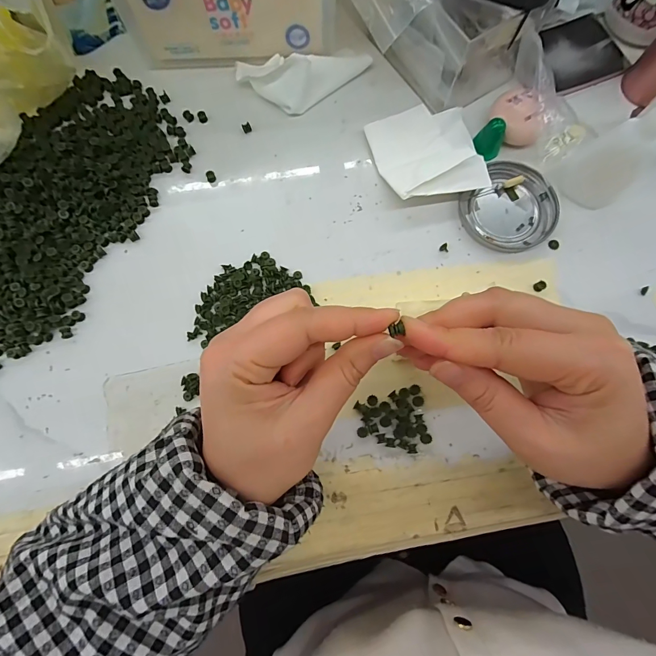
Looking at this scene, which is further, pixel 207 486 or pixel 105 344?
pixel 105 344

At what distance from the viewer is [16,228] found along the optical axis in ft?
0.94

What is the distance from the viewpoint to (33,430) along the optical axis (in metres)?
0.26

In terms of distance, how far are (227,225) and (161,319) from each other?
93mm

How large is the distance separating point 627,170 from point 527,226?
7.3 centimetres

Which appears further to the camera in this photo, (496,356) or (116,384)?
(116,384)

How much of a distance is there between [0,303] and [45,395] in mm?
80

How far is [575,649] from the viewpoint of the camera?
0.19 meters

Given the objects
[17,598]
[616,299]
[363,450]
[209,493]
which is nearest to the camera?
[209,493]

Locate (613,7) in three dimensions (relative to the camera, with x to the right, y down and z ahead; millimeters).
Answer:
(266, -297, 345)

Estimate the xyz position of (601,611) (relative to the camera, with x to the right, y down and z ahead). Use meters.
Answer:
(0.318, 0.330, 0.406)

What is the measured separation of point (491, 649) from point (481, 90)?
1.386 feet

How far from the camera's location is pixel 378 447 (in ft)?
0.85

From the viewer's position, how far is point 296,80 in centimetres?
31.3

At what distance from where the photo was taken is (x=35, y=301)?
27.4cm

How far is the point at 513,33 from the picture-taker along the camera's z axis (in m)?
0.28

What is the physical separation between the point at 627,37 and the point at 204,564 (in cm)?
53.9

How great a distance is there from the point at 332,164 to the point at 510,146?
156 mm

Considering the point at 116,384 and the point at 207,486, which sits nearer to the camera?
the point at 207,486

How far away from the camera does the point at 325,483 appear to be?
253 mm

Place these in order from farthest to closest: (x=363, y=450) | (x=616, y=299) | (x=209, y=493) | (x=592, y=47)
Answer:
(x=592, y=47) > (x=616, y=299) > (x=363, y=450) > (x=209, y=493)

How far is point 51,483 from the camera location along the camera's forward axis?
0.25 metres

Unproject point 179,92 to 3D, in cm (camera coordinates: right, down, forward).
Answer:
(-13.3, -21.0, 33.4)
